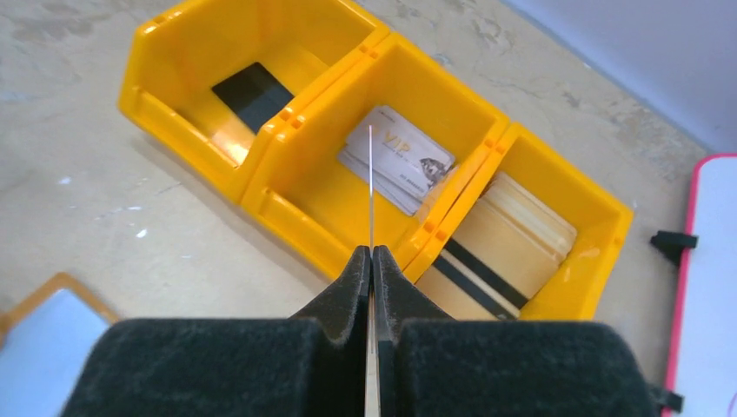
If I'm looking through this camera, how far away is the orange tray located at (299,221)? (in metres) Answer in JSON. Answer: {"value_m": 0.263}
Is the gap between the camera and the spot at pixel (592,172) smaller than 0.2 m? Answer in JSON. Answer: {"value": false}
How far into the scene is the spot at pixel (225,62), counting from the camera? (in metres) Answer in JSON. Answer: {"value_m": 0.321}
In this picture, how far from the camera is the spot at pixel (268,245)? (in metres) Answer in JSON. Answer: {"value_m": 0.297}
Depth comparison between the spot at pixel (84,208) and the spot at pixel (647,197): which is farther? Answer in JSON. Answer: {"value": "spot at pixel (647,197)"}
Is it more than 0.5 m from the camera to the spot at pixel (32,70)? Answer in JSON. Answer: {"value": false}
